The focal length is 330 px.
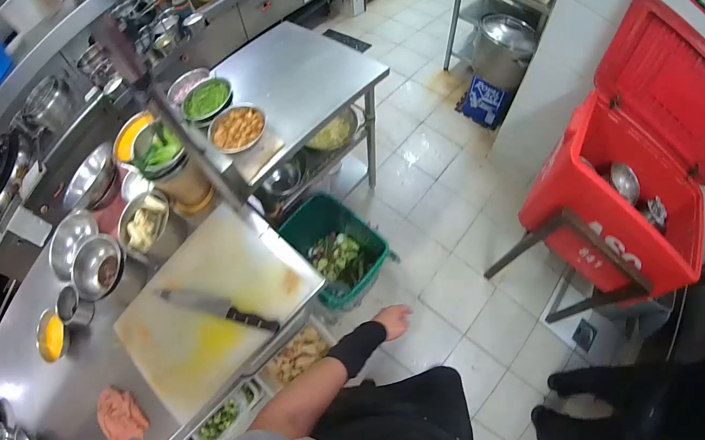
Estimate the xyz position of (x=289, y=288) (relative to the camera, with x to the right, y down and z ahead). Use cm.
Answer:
(-14.6, 15.7, 74.1)

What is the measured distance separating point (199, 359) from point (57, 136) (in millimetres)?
1638

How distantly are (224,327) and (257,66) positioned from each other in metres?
0.925

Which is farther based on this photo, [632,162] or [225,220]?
[632,162]

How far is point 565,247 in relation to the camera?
3.452ft

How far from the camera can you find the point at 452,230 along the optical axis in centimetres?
172.7

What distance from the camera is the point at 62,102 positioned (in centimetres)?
144.6

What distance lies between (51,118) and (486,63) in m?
2.717

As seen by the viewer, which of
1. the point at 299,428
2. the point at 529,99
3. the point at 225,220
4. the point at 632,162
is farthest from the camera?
the point at 529,99

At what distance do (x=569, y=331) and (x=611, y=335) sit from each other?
315 mm

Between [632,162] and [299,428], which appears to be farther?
[632,162]

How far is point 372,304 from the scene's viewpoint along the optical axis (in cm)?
154.1

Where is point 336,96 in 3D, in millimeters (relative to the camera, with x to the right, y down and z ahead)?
(-52, -405, 1028)

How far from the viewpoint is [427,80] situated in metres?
2.249

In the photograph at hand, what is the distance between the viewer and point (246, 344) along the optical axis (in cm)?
69.9

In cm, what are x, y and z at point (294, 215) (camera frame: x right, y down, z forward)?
(-24.3, -1.9, 136.0)

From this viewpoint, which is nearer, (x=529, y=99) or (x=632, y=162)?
(x=632, y=162)

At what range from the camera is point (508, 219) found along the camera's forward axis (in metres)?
1.776

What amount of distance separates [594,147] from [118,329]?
1837mm

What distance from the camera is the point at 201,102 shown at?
0.919 m

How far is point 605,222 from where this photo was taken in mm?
807

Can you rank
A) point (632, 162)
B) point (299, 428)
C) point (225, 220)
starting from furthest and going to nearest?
point (632, 162) > point (225, 220) > point (299, 428)

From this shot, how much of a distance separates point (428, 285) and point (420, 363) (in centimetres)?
39.6
